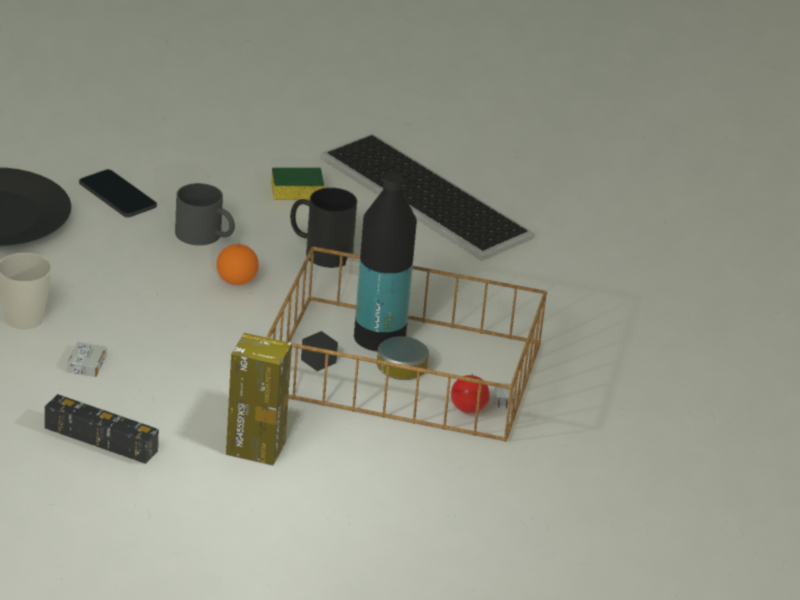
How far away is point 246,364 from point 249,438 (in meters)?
0.137

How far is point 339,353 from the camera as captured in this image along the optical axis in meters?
4.467

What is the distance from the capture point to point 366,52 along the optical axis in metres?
5.553

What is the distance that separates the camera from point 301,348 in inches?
176.28

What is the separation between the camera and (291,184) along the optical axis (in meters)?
5.039

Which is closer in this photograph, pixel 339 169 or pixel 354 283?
pixel 354 283

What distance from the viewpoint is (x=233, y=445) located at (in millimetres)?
4382

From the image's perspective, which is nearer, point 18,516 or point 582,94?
point 18,516

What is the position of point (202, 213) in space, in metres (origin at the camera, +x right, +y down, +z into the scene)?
(-0.343, -0.150, 4.871)

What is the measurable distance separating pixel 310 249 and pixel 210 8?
1088 millimetres

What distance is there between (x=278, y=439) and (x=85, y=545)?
372mm

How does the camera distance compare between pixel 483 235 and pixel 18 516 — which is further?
pixel 483 235

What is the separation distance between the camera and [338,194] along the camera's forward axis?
192.45 inches

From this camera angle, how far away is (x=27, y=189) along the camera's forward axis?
500.2 cm

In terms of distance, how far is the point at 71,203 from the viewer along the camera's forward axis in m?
4.991

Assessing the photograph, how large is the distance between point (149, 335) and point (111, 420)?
31.5 cm

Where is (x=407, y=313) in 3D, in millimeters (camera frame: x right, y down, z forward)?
(12, 22, 4666)
